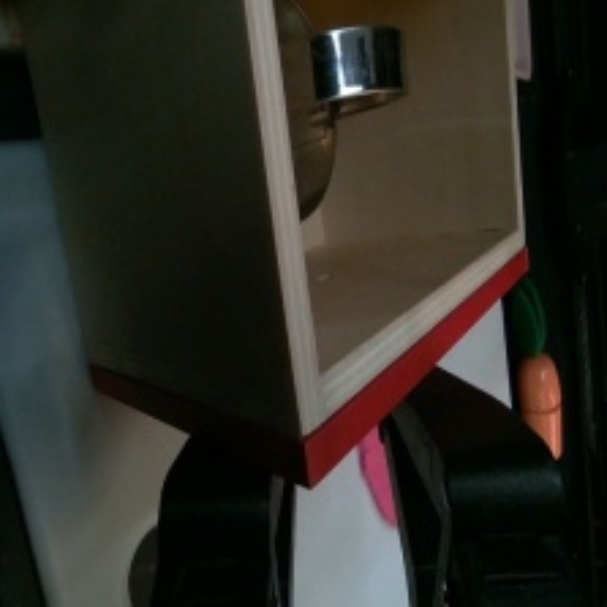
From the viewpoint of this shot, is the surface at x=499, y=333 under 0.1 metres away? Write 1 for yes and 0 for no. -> 0
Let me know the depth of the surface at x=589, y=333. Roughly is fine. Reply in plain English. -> Looks like 0.49 metres.
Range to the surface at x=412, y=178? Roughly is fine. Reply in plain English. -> Around 0.13 metres.
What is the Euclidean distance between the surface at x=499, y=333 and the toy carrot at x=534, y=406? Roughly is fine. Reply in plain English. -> Close to 0.06 metres.
